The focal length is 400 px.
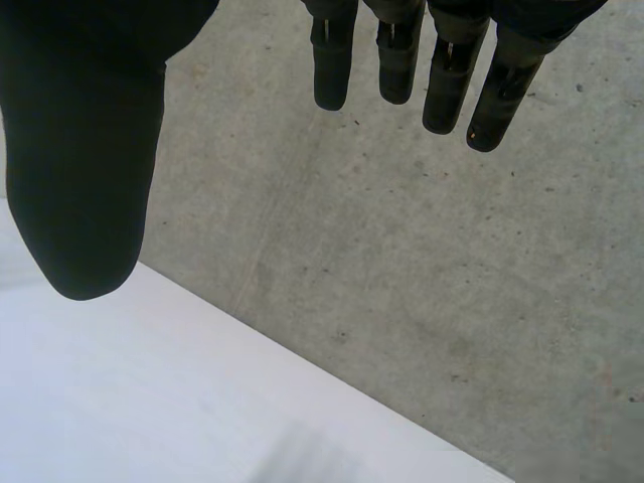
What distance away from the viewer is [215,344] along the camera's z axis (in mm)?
655

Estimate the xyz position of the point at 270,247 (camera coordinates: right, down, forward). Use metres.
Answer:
(-0.090, 0.017, 0.744)

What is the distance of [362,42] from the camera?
26.31 inches

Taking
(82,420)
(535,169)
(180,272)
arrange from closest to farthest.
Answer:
(82,420), (535,169), (180,272)

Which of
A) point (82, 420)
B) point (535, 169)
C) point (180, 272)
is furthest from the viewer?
point (180, 272)

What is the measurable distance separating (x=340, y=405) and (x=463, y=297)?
0.265 m

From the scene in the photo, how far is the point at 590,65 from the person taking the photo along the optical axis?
57.5 centimetres

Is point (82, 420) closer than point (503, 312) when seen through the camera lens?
Yes

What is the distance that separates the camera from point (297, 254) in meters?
0.729

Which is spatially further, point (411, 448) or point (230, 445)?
point (411, 448)

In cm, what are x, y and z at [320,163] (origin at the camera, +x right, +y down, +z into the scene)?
(0.4, -13.2, 70.4)

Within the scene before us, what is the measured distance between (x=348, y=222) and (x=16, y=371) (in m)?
0.499

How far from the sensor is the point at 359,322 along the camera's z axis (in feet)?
2.307

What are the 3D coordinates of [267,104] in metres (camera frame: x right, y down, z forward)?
(-0.094, -0.245, 0.725)

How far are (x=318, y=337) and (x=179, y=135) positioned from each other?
18.78 inches

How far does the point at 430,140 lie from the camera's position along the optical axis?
64.7cm

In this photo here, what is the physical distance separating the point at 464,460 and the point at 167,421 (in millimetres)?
473

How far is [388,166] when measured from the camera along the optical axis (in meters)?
0.670

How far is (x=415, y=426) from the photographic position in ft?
2.211

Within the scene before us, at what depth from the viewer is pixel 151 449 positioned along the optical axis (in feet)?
1.350

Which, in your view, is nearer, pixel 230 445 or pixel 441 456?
pixel 230 445

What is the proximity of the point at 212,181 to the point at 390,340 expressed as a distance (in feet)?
1.462

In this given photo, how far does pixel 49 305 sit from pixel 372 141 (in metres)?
0.556
